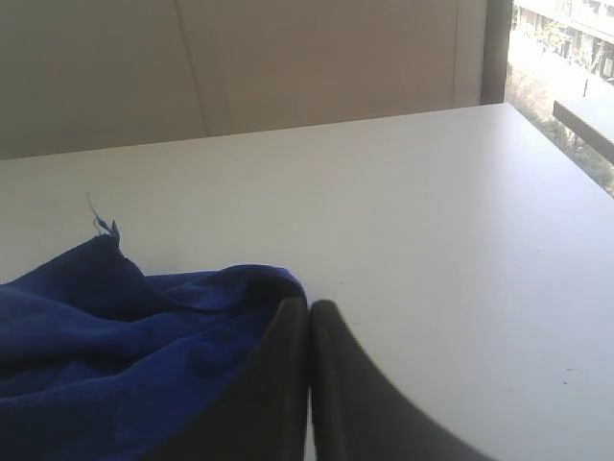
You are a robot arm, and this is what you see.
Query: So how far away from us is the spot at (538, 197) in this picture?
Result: About 48.7 cm from the camera.
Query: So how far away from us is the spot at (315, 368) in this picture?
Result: About 9.6 cm from the camera.
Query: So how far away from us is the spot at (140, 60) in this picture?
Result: About 81.3 cm from the camera.
